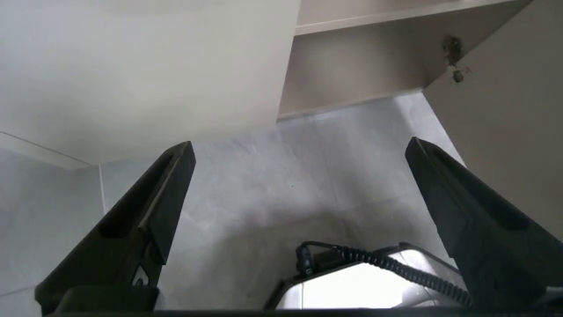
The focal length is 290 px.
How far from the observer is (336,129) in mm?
757

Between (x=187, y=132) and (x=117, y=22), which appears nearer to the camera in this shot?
(x=117, y=22)

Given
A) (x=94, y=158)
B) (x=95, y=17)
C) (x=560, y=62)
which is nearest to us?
(x=95, y=17)

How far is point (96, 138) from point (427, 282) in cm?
58.1

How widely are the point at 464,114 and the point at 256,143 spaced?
0.464 meters

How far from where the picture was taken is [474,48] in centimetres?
51.3

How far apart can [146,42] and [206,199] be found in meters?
0.468

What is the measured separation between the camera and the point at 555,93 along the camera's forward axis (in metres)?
0.422

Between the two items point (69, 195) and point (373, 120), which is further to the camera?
point (373, 120)

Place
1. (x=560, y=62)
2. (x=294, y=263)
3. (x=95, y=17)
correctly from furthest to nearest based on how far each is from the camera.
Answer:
1. (x=294, y=263)
2. (x=560, y=62)
3. (x=95, y=17)

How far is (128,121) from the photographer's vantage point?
422 millimetres

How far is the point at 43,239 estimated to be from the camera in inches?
17.99

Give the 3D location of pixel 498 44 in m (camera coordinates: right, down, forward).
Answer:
(0.361, -0.196, 0.472)

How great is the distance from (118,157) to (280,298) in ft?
1.337

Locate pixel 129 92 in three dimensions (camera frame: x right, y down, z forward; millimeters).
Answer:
(-184, -85, 346)

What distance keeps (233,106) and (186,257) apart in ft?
1.277

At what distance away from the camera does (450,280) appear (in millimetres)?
485

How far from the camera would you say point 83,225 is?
574 millimetres

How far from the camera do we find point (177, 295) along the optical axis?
0.640 meters

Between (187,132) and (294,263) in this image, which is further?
(294,263)

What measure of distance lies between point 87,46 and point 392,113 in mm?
713

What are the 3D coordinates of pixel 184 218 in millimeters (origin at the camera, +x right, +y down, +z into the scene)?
(-229, 134, 675)

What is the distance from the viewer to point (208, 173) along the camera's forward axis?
701mm
